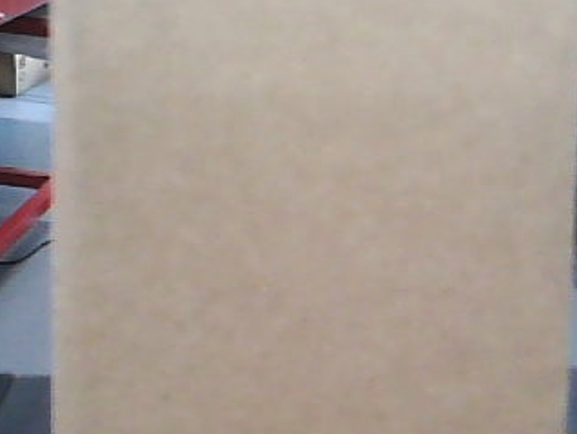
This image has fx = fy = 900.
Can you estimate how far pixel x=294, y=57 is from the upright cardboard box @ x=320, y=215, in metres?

0.014

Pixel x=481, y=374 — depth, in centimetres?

8.1

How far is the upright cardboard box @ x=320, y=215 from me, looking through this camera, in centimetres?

7.9

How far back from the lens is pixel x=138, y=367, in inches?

3.2

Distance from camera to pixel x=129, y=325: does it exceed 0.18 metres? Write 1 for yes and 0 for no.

0

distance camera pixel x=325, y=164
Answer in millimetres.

78

